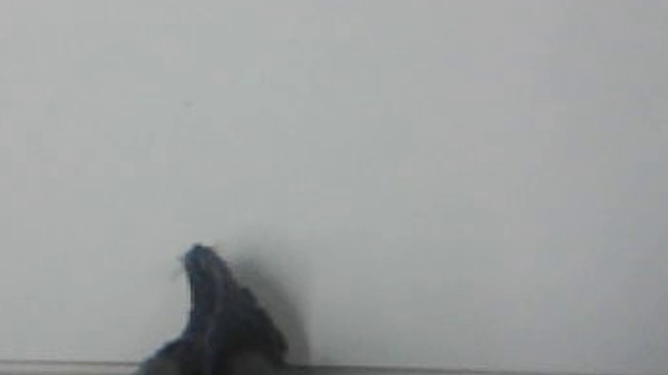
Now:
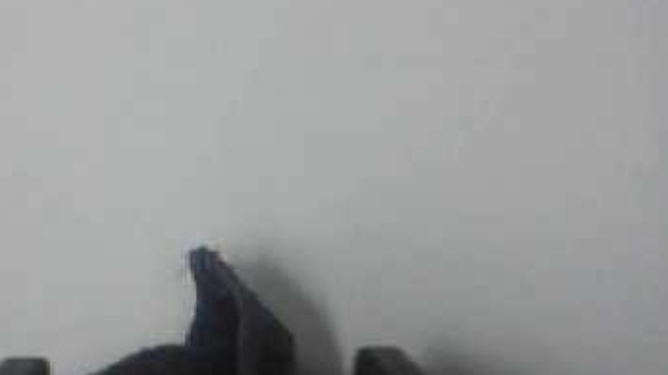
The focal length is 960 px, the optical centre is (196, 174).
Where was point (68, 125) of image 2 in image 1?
[305, 8]
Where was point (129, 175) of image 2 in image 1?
[388, 70]
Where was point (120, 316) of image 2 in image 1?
[383, 220]
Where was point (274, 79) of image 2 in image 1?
out of view
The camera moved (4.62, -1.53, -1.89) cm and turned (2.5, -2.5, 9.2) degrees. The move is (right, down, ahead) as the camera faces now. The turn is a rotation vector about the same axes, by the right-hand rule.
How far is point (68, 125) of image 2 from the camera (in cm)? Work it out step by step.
Match in image 1: (305, 8)
Lens distortion: small
With the camera's turn undone = (305, 8) rotated by (-2.5, 2.5, -9.2) degrees = (322, 31)
Parallax in x = 322 - 68 = 254 px
Pixels from centre = 322 - 196 = 126 px
Depth = (focal length * move right - pixels from centre * move ahead) / parallax = (960 * 4.62 - 126 * (-1.89)) / 254 = (4435.2 - (-238.14)) / 254 = 4673.34 / 254 = 18.4 cm
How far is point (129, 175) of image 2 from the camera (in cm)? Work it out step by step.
Match in image 1: (388, 70)
Lens distortion: small
With the camera's turn undone = (388, 70) rotated by (-2.5, 2.5, -9.2) degrees = (415, 78)
Parallax in x = 415 - 129 = 286 px
Pixels from centre = 415 - 196 = 219 px
Depth = (focal length * move right - pixels from centre * move ahead) / parallax = (960 * 4.62 - 219 * (-1.89)) / 286 = (4435.2 - (-413.91)) / 286 = 4849.11 / 286 = 17.0 cm
